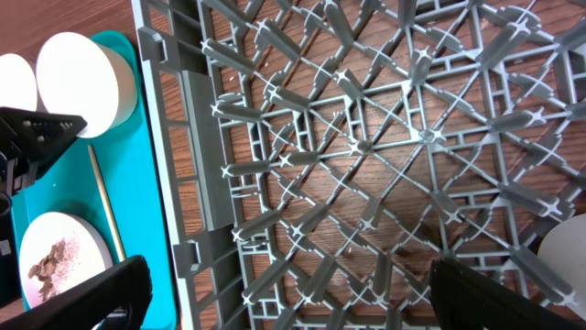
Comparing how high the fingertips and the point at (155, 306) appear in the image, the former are higher.
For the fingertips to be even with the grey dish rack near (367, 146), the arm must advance 175 millimetres.
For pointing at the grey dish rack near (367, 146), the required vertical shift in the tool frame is down.
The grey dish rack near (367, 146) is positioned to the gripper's right.
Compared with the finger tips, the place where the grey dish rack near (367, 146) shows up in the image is higher.
